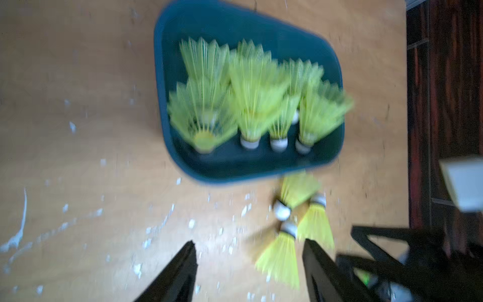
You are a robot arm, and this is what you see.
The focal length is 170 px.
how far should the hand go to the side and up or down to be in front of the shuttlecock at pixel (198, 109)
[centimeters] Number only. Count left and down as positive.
+4.8, -4.6
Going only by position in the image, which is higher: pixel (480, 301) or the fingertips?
the fingertips
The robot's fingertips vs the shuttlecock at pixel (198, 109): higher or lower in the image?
lower
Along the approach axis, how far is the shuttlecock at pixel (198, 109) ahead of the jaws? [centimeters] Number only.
11.1
